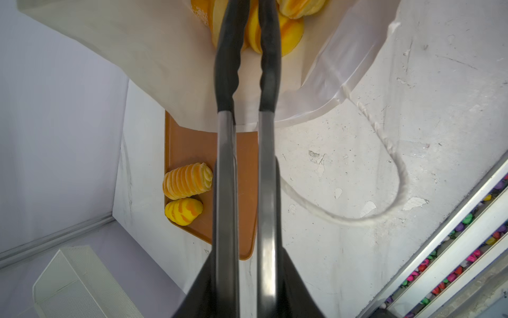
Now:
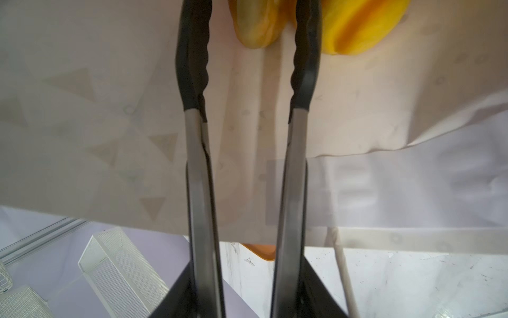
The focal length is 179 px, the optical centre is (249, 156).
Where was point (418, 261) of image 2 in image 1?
[359, 220]
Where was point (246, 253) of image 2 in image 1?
hidden
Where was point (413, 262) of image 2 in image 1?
[356, 222]
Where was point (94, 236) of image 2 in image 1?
[61, 250]
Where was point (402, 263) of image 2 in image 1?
[350, 226]
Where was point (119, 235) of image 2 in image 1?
[88, 252]
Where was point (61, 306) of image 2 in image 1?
out of view
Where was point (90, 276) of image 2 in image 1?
[42, 307]
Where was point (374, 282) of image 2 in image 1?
[334, 254]
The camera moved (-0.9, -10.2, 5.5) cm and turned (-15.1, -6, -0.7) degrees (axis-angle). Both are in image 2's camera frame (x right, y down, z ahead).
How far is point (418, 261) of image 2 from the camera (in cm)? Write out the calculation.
In image 1: (359, 220)
Lens distortion: small, but non-square pixels can throw off triangulation
Estimated depth ≈ 22.6 cm
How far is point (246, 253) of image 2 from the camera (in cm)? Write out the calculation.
In image 1: hidden, so can't triangulate
Estimated depth ≈ 43.3 cm
